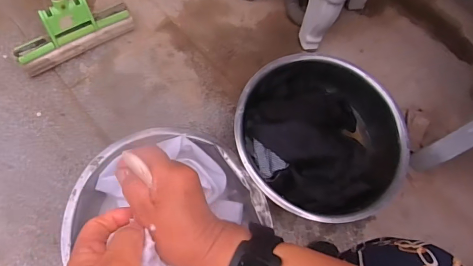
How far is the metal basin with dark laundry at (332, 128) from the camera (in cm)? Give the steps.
Edges: (233, 135), (409, 136)
Physical size: about 35.6 cm
Size in pixels = sqrt((409 - 233)^2 + (136 - 135)^2) = 176 px
Focal length: about 370 px
Distance from the camera = focal length * physical size / size in pixels = 370 * 35.6 / 176 = 74.8 cm
